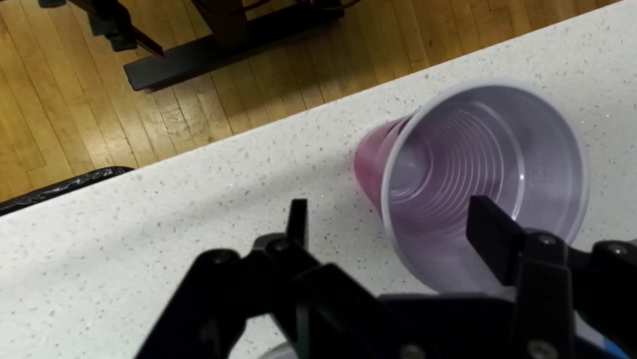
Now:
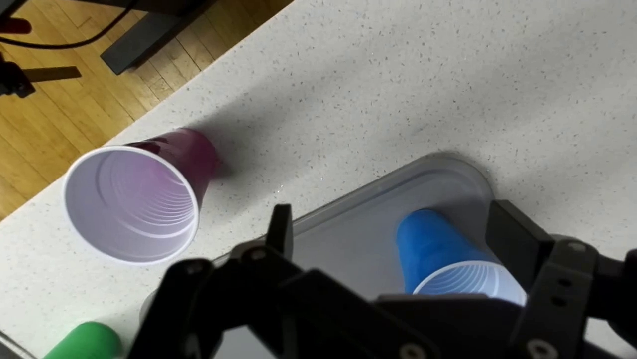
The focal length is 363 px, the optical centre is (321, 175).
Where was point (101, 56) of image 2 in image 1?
[125, 66]
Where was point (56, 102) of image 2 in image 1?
[43, 101]
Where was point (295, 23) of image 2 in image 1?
[574, 40]
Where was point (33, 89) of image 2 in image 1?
[134, 46]
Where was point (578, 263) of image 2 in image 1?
on the gripper
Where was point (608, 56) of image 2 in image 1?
out of view
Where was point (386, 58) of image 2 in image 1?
out of view
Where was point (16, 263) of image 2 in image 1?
[57, 268]
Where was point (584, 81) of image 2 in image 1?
out of view
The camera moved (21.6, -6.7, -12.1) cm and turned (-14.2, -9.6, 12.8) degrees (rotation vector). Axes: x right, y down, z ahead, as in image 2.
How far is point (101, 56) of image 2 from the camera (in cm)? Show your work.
Same point in image 1: (125, 66)
Lens distortion: small
With the camera's turn undone = (125, 66) rotated by (14.2, 9.6, -12.8) degrees = (155, 15)
Parallax in x = 155 - 101 = 54 px
Pixels from centre = 155 - 321 = -166 px
Depth = (focal length * move right - pixels from centre * move ahead) / parallax = (363 * 21.6 - (-166) * (-12.1)) / 54 = (7840.8 - 2008.6) / 54 = 5832.2 / 54 = 108.0 cm
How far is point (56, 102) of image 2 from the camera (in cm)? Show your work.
Same point in image 1: (43, 101)
Lens distortion: small
With the camera's turn undone = (43, 101) rotated by (14.2, 9.6, -12.8) degrees = (98, 71)
Parallax in x = 98 - 56 = 42 px
Pixels from centre = 98 - 321 = -223 px
Depth = (focal length * move right - pixels from centre * move ahead) / parallax = (363 * 21.6 - (-223) * (-12.1)) / 42 = (7840.8 - 2698.3) / 42 = 5142.5 / 42 = 122.4 cm
